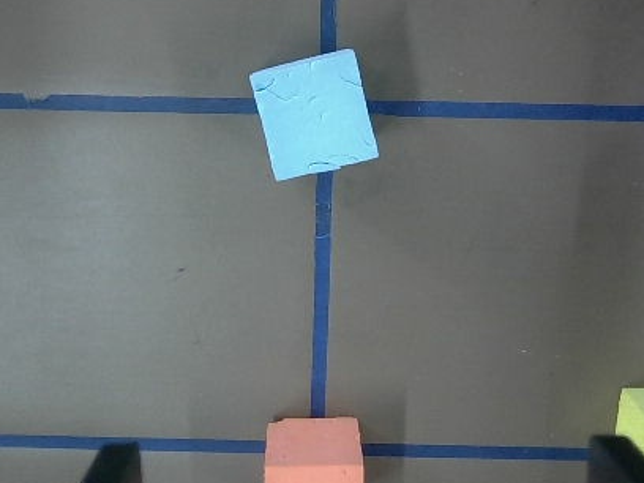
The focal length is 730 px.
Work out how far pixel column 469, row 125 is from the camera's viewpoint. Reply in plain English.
The z-distance from the camera to pixel column 469, row 125 is 459 millimeters.
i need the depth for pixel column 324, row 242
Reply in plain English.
Pixel column 324, row 242 is at a depth of 481 millimeters.
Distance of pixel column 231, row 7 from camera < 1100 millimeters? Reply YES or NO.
YES
